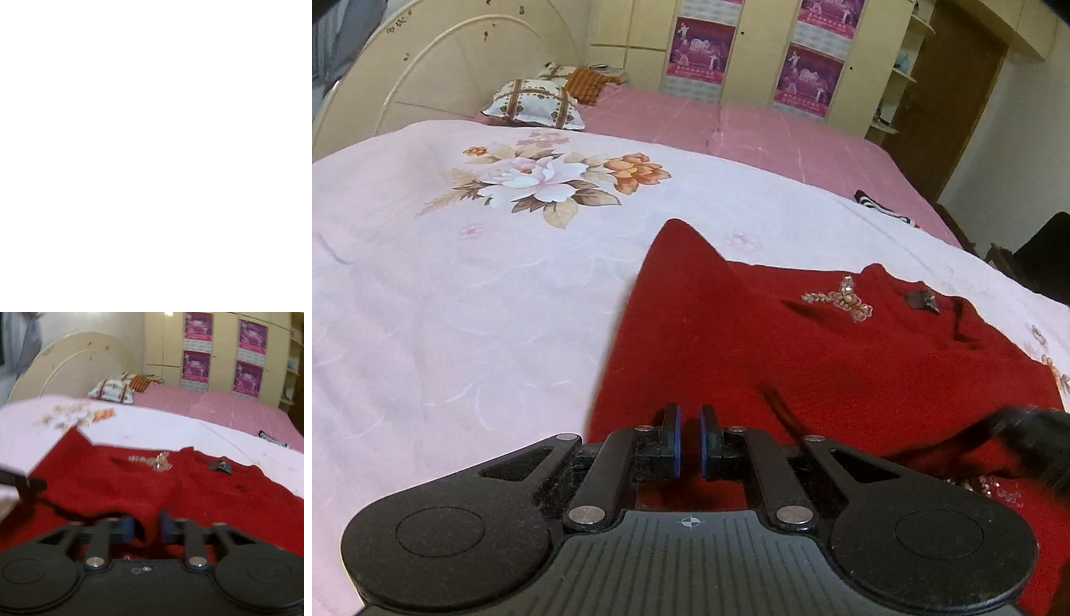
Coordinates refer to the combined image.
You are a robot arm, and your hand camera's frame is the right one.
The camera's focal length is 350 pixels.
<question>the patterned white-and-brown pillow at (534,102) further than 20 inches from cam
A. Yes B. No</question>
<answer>A</answer>
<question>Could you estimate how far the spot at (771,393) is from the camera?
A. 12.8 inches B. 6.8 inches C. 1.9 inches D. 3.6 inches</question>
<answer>B</answer>
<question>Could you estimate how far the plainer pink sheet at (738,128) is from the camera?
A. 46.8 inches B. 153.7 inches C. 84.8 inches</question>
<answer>A</answer>
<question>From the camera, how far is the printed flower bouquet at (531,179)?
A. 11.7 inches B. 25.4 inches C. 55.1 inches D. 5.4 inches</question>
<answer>A</answer>
